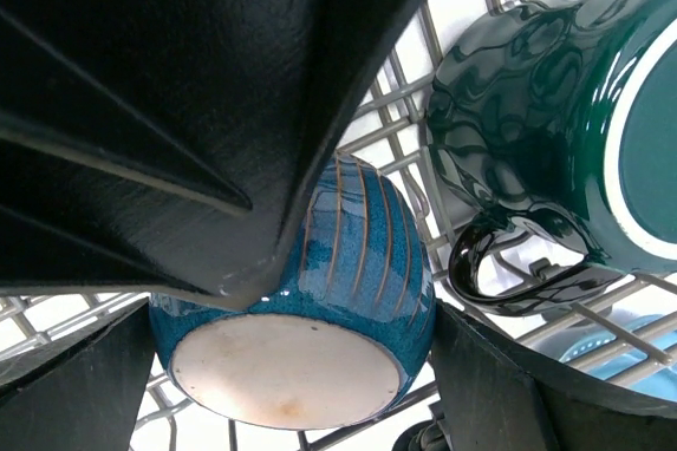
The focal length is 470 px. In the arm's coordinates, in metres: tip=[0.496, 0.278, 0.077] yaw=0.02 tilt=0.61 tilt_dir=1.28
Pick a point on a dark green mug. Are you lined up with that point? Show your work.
Dark green mug: at (552, 122)
Spot straight below the gripper: (291, 310)
Error right in the picture ≈ 0.069 m
Error up in the picture ≈ 0.059 m
Picture right, in the arm's axes = (cos(yaw), sin(yaw)) = (cos(0.02), sin(0.02)) = (1.000, 0.020)
Picture up, in the arm's axes = (-sin(yaw), cos(yaw)) = (-0.020, 1.000)
Move = error right * picture right + error up * picture up = 0.069 * (1.000, 0.020) + 0.059 * (-0.020, 1.000) = (0.068, 0.060) m
Goal = tip + move = (0.496, 0.278) + (0.068, 0.060) = (0.564, 0.338) m
Distance to move = sqrt(0.068^2 + 0.060^2) = 0.091 m
Lined up (within 0.02 m)? 0.091 >= 0.02, so no
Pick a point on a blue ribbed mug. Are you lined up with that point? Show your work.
Blue ribbed mug: at (331, 348)
Spot straight below the gripper: (291, 310)
Error right in the picture ≈ 0.004 m
Error up in the picture ≈ 0.005 m (measured in the arm's xy plane; from this camera angle, the point appears below the landing spot)
Picture right, in the arm's axes = (cos(yaw), sin(yaw)) = (cos(0.02), sin(0.02)) = (1.000, 0.020)
Picture up, in the arm's axes = (-sin(yaw), cos(yaw)) = (-0.020, 1.000)
Move = error right * picture right + error up * picture up = 0.004 * (1.000, 0.020) + 0.005 * (-0.020, 1.000) = (0.004, 0.005) m
Goal = tip + move = (0.496, 0.278) + (0.004, 0.005) = (0.500, 0.283) m
Distance to move = sqrt(0.004^2 + 0.005^2) = 0.006 m
Lined up (within 0.02 m)? 0.006 < 0.02, so yes
